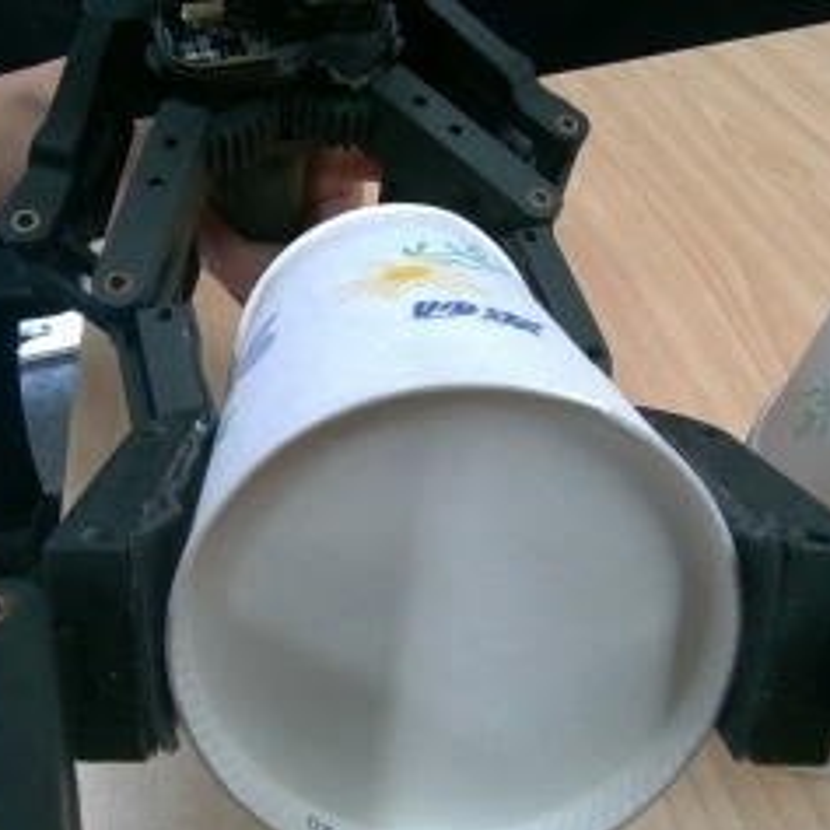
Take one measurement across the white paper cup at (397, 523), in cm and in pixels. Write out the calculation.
True span ≈ 5.0 cm
Edges: (194, 523), (719, 523)
Span in the image = 719 - 194 = 525 px
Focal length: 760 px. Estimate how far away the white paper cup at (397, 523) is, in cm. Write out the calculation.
Distance from the camera = focal length * true span / span in the image = 760 * 5.0 / 525 = 7.2 cm
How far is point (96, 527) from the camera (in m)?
0.073
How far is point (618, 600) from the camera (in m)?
0.076
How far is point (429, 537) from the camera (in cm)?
7.3
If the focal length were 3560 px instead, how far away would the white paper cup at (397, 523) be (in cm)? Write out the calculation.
Distance from the camera = focal length * true span / span in the image = 3560 * 5.0 / 525 = 33.9 cm
